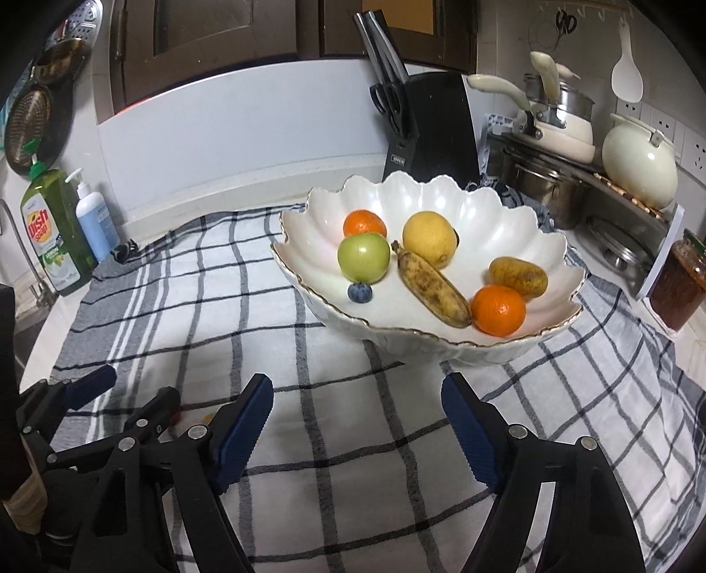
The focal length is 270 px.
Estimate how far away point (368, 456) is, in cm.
15.1
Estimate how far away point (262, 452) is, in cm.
15.2
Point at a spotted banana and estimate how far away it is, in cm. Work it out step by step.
Position in the image: (433, 287)
Edge pixels: (419, 300), (444, 276)
Size in the image = √((444 - 419)² + (300 - 276)²) = 35 px
True size ≈ 2.9 cm
Depth = focal length × true size / size in the image = 270 × 2.9 / 35 = 22.4 cm
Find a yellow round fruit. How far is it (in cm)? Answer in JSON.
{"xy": [429, 239], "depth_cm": 24.4}
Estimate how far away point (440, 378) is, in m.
0.192
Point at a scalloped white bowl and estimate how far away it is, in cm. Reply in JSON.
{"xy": [441, 194], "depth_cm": 32.7}
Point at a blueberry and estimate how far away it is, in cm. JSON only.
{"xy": [360, 292], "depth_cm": 23.3}
